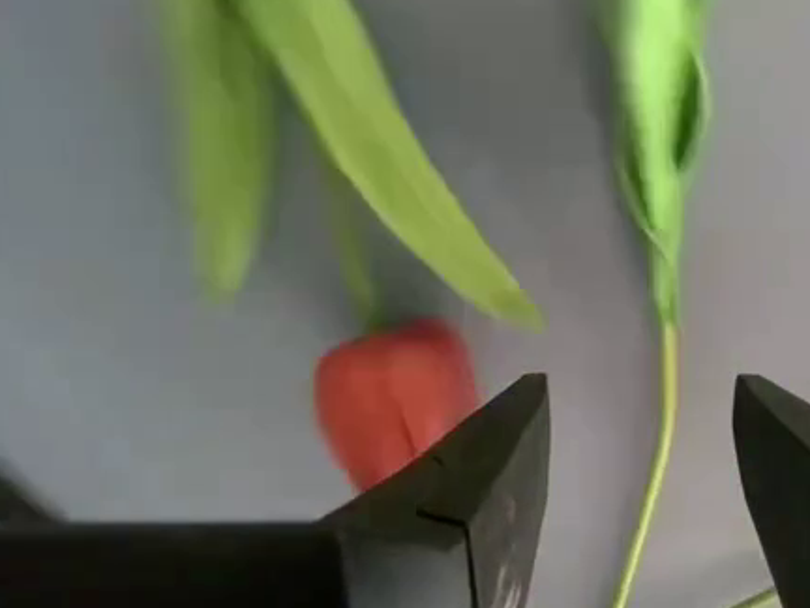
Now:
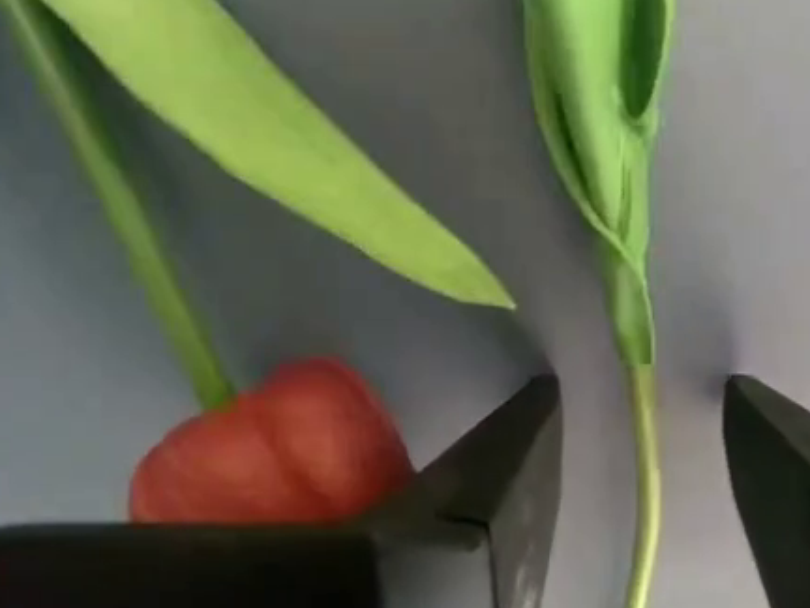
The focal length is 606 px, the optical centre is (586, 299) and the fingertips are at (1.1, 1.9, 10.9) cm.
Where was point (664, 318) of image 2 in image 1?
[691, 283]
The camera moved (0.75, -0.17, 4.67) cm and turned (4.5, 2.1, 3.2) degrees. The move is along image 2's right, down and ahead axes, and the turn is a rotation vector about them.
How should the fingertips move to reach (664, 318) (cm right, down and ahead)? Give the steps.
Match in image 1: (691, 283)
Lens distortion: too large to triangulate
Estimated depth ≈ 10.5 cm
Right of the camera = (x - centre x) · depth / focal length = (664 - 586) · 10.5 / 606 = 1.4 cm
Down from the camera = (y - centre y) · depth / focal length = (318 - 299) · 10.5 / 606 = 0.3 cm
From the fingertips = (right, down, depth) - fingertips = (1.4, 0.3, 10.5) - (1.1, 1.9, 10.9) = (0.3, -1.6, -0.4) cm
Would closing now pinch that exact spot? maybe
